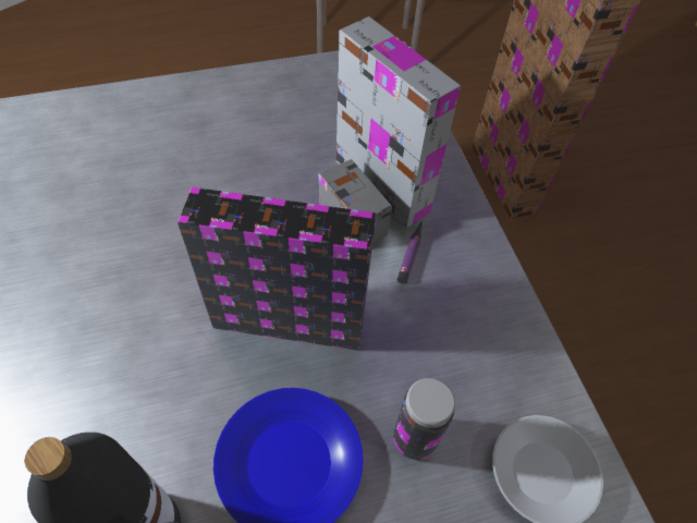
Measured from the camera, pixel column 74, row 80 sits behind the marker seen at column 410, row 255 by 151cm.
The bottle seen at column 92, row 483 lies at roughly 49cm from the camera.
Seen from the camera, the box seen at column 393, row 117 lies at a depth of 85cm.
Pixel column 548, row 226 has a depth from the camera of 211cm.
The camera sees pixel column 143, row 475 at a depth of 58cm.
Of the two, pixel column 49, row 140 and pixel column 537, row 445, the farther is pixel column 49, row 140.
